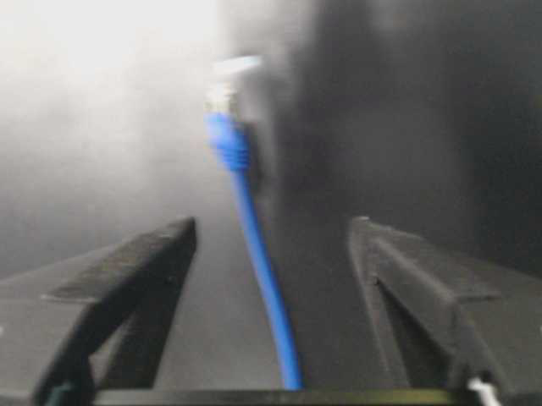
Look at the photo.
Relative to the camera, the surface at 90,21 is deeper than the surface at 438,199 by 50 millimeters.
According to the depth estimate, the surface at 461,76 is 230 millimeters from the camera.
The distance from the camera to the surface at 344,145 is 232 millimeters.
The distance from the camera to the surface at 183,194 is 239 millimeters.
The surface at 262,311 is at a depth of 221 millimeters.
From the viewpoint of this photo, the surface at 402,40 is 238 millimeters away.
